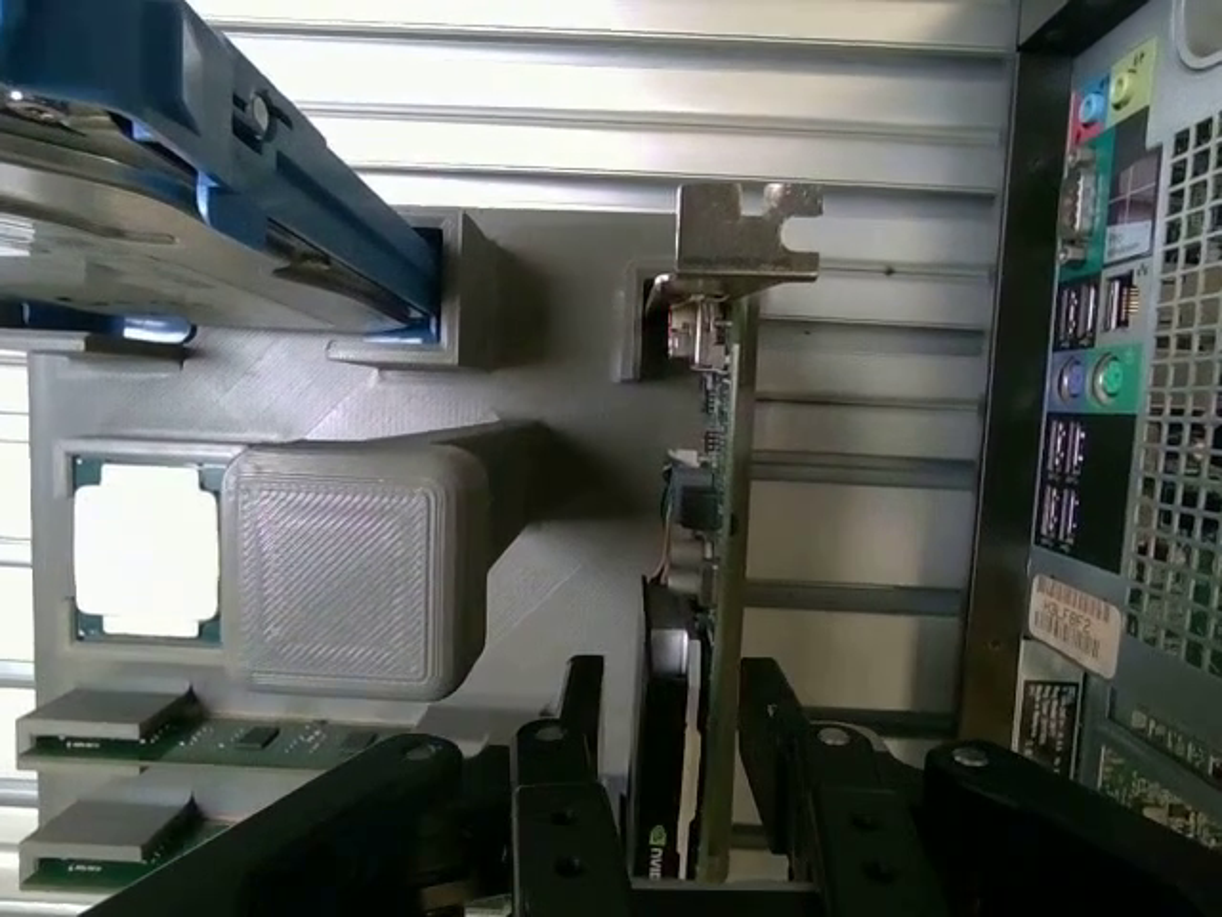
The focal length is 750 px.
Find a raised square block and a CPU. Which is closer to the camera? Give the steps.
Raised square block: at (342, 566), depth ~ 8.2 cm
CPU: at (144, 549), depth ~ 21.2 cm
Compare the depths: 8.2 < 21.2
Answer: raised square block
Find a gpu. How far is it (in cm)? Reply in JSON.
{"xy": [713, 516], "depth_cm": 15.0}
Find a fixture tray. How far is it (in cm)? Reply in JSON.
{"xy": [554, 383], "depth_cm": 22.1}
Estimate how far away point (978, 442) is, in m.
0.211
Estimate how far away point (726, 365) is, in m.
0.142
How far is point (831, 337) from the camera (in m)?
0.225
